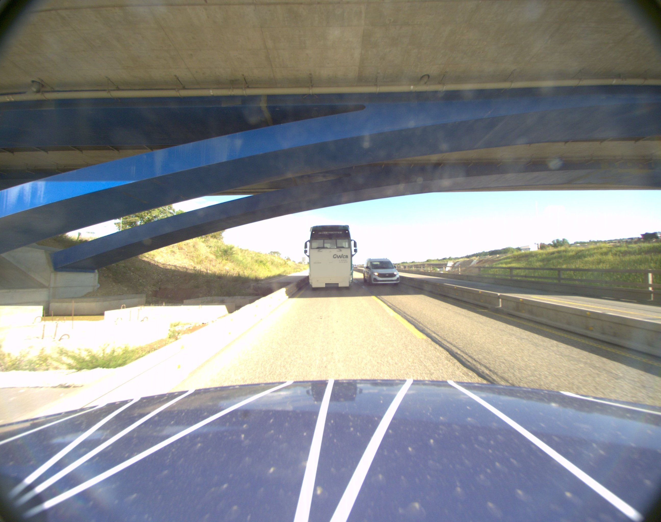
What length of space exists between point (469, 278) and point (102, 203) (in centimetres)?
2372

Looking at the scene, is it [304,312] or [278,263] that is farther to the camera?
[278,263]

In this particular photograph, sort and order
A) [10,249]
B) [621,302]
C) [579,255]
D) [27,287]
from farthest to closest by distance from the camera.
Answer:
[579,255]
[27,287]
[621,302]
[10,249]

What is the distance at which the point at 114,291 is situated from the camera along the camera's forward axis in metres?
14.5

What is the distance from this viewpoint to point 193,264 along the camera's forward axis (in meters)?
23.3

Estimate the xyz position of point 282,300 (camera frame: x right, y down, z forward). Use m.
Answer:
(-2.04, 1.52, 9.67)

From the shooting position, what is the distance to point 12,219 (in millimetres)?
7118

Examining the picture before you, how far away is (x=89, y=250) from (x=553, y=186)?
94.1 feet

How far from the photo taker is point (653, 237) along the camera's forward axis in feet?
128

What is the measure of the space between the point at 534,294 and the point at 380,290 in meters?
7.57

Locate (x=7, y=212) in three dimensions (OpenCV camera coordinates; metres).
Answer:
(-9.82, -1.53, 7.02)

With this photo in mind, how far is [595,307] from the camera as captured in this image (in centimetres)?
838

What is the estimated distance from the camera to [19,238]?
8.23 m

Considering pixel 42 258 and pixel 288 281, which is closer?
pixel 42 258

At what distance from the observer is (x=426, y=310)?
7.81 metres

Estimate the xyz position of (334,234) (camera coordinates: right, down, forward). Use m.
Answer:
(0.13, -1.59, 12.76)

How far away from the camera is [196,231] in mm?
12870

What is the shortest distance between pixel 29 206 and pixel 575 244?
82656 millimetres

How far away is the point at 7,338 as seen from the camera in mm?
5521

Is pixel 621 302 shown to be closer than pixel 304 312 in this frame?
No

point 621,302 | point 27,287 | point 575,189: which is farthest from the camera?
point 575,189

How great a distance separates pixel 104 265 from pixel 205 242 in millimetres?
15110

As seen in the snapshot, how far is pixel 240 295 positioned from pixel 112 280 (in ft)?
28.0
